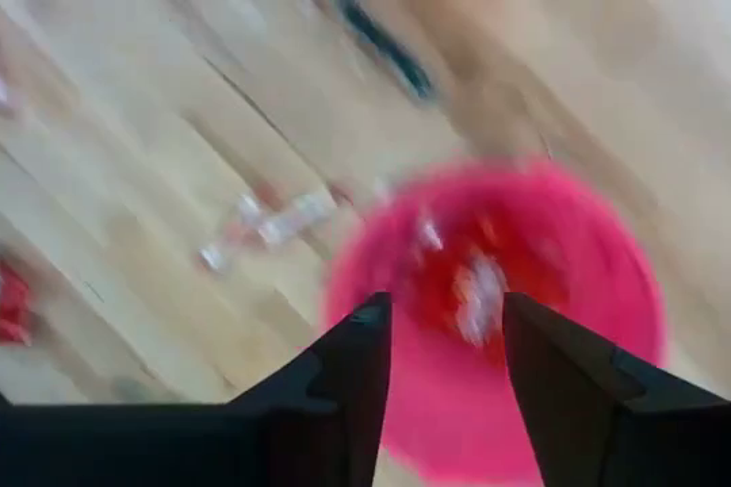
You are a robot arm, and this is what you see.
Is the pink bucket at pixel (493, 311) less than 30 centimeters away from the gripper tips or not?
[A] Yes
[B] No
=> [A] Yes
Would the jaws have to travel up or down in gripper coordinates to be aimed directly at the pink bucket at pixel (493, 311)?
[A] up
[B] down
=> [B] down
